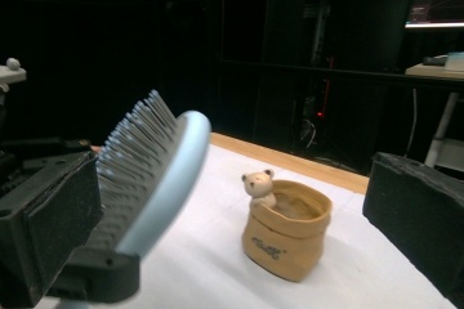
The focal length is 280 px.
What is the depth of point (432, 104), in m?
1.363
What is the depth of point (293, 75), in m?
1.203
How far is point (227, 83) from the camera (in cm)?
153.0
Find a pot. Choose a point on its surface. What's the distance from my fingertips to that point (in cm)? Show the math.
Where the fingertips would meet: at (230, 170), depth: about 11.2 cm
Pot: at (286, 228), depth: about 25.4 cm
Forward = object depth - fingertip depth = 25.4 - 11.2 = 14.2 cm
Right of the fingertips: about 6.2 cm
Down from the fingertips: about 6.1 cm
Total distance = sqrt(forward^2 + right^2 + down^2) = sqrt(14.2^2 + 6.2^2 + 6.1^2) = 16.7 cm
